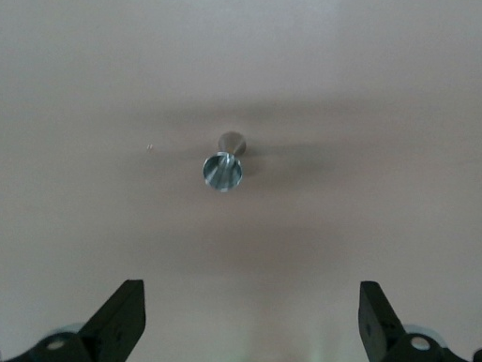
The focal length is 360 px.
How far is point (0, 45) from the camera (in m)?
0.492
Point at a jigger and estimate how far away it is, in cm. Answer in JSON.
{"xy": [222, 171], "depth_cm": 44.2}
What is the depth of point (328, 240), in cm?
59.6
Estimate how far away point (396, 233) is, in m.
0.596
